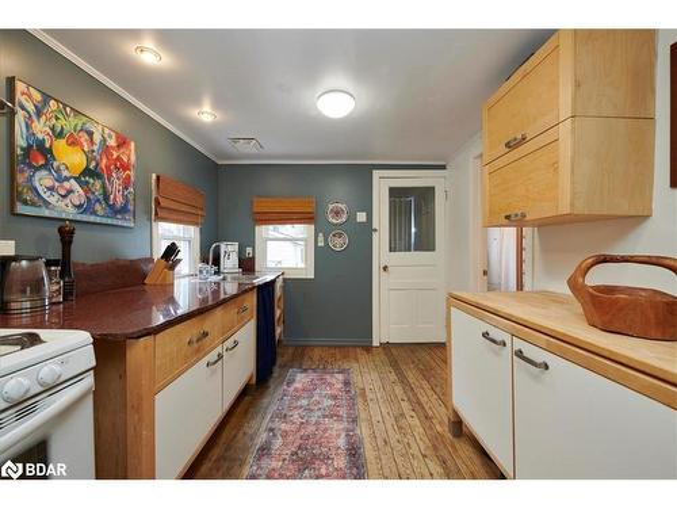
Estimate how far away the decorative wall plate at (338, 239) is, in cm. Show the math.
Endpoints: (338, 229), (338, 251)
Physical size ≈ 26.9 cm
Size in the image = 251 − 229 = 22 px
Focal length ≈ 280 px
Depth = focal length × physical size / size in the image = 280 × 26.9 / 22 = 342.4 cm
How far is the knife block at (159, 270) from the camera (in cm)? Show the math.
Endpoints: (145, 278), (173, 278)
Physical size ≈ 21.1 cm
Size in the image = 173 − 145 = 28 px
Depth = focal length × physical size / size in the image = 280 × 21.1 / 28 = 211.0 cm
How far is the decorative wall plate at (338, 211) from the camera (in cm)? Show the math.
Endpoints: (337, 201), (337, 224)
Physical size ≈ 28.6 cm
Size in the image = 224 − 201 = 23 px
Depth = focal length × physical size / size in the image = 280 × 28.6 / 23 = 348.2 cm
